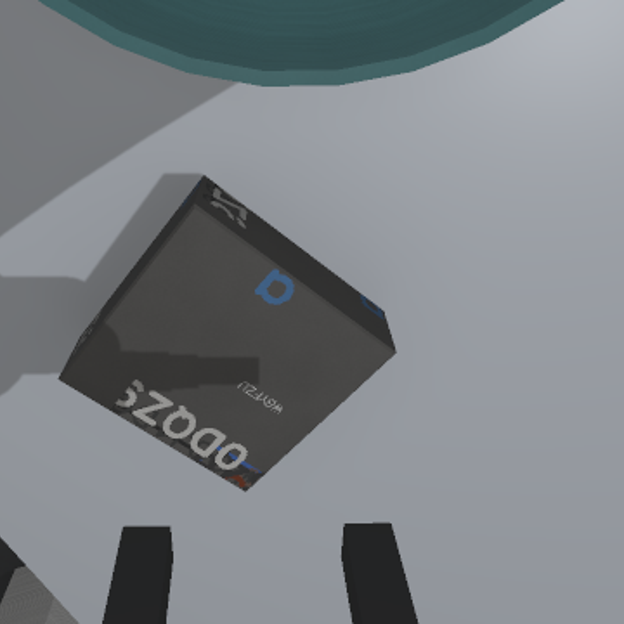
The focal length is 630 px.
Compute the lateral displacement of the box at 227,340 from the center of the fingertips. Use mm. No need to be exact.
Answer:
Maybe 7 millimeters to the left.
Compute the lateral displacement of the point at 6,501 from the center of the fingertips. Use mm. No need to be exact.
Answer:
Maybe 100 millimeters to the left.
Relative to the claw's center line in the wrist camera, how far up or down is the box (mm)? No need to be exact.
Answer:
Estimate: 10 millimeters up.
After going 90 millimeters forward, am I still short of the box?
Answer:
no
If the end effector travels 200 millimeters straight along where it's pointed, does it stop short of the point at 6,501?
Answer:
no
